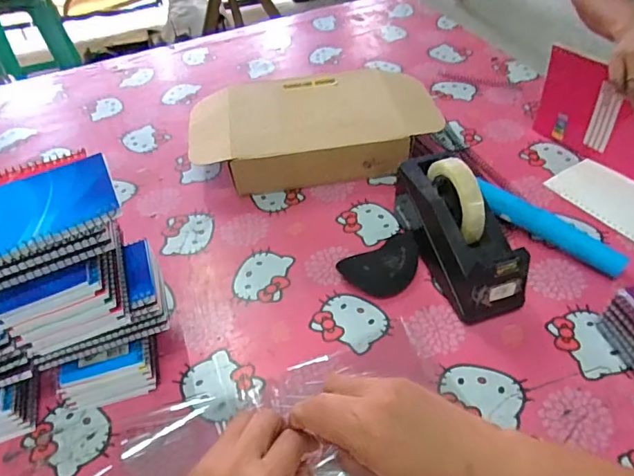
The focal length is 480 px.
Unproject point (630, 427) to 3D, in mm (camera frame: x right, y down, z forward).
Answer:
(300, 181, 463)

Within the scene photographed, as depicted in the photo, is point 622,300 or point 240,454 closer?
point 240,454

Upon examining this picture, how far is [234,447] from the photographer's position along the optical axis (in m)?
0.285

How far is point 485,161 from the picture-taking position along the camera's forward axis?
2.453ft

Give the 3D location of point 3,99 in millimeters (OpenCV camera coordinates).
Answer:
(-674, -298, 1024)

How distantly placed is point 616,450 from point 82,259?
0.514 meters

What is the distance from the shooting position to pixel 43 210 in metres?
0.386

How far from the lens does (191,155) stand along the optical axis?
2.310 feet

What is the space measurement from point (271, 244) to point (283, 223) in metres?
0.044

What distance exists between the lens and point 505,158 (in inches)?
30.29

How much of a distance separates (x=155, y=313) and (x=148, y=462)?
0.146 m

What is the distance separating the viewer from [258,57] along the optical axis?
41.16 inches

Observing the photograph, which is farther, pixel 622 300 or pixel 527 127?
pixel 527 127

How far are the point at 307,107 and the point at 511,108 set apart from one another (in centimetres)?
38.0

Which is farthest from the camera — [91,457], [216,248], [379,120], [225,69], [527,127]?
[225,69]

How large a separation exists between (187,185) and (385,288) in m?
0.366

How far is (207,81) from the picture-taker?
3.238 ft

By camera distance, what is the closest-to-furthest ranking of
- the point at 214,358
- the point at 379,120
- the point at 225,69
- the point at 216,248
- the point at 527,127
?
1. the point at 214,358
2. the point at 216,248
3. the point at 379,120
4. the point at 527,127
5. the point at 225,69

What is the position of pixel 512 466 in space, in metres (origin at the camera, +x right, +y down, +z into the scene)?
(0.112, 0.130, 0.275)

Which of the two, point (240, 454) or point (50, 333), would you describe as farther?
point (50, 333)

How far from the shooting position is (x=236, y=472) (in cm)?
26.6

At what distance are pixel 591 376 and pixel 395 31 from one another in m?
0.835

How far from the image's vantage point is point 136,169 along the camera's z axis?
0.791m
